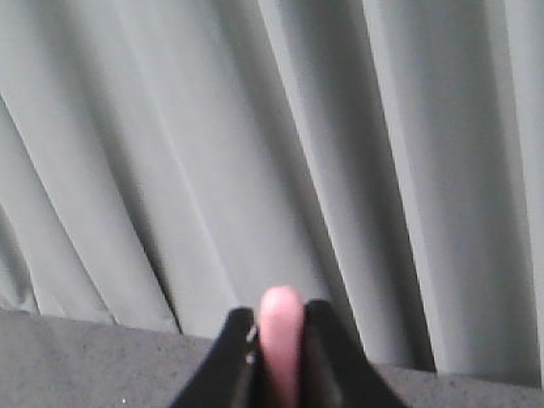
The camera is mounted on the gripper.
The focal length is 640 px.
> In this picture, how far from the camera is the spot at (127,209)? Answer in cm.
67.2 centimeters
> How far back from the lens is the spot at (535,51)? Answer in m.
0.384 meters
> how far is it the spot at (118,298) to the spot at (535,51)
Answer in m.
0.505 meters
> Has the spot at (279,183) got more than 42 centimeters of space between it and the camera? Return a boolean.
True
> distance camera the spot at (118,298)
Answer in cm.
71.6 centimeters
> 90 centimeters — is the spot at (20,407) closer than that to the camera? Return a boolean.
True
